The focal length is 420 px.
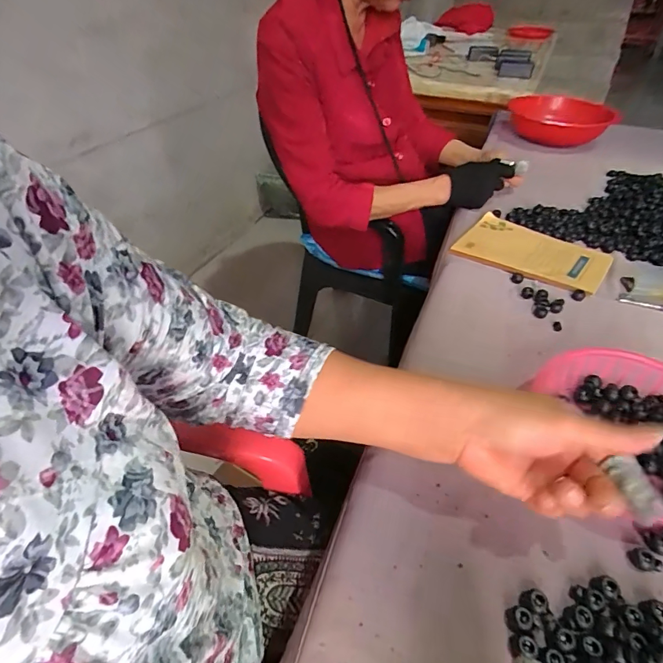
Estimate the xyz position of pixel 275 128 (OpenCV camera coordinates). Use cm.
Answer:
(-9.9, -35.8, 74.2)

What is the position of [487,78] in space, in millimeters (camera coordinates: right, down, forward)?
(663, -1077, 1789)

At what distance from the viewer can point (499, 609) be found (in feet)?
0.988

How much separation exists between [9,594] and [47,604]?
15 mm

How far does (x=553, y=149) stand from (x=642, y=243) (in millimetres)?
466

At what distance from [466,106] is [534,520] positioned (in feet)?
5.767

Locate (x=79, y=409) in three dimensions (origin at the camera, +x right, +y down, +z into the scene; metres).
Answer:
(-0.124, 0.038, 0.206)

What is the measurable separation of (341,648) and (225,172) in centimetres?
172.2

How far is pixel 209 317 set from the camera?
1.051 feet

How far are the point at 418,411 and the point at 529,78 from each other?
2.080 meters

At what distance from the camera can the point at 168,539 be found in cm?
21.7

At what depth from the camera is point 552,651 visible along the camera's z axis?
10.98 inches

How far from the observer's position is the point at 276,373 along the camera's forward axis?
1.114 feet

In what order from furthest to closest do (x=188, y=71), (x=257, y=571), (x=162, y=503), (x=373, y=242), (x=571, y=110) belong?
(x=188, y=71), (x=571, y=110), (x=373, y=242), (x=257, y=571), (x=162, y=503)

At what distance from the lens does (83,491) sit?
0.644 feet

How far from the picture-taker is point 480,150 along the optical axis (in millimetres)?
905

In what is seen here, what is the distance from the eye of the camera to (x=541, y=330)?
0.531 metres

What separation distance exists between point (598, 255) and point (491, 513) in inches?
19.77

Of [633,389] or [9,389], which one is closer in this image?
[9,389]

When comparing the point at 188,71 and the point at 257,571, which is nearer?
the point at 257,571

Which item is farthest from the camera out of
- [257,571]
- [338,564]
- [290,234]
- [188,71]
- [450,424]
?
[290,234]

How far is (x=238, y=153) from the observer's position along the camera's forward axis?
1.650 meters

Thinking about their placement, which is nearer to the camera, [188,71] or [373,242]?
[373,242]
